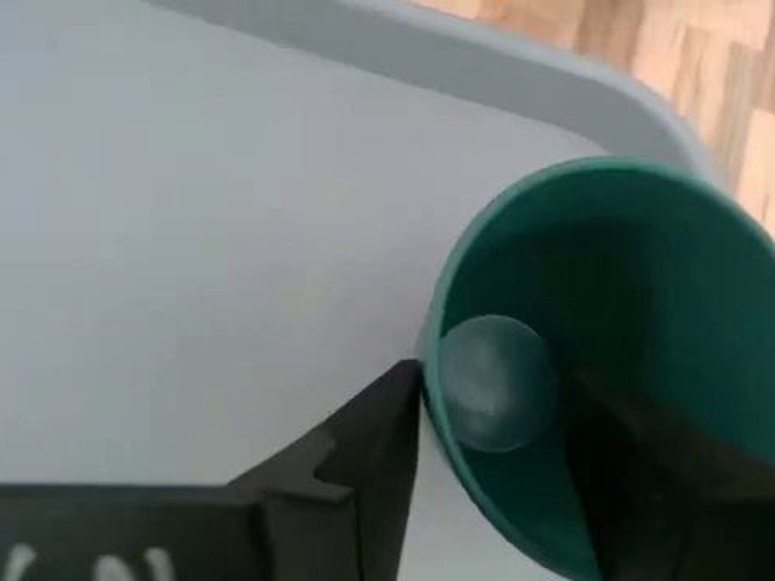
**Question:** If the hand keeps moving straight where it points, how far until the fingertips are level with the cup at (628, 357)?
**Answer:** 0.020 m

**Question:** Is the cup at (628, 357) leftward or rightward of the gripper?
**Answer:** Right

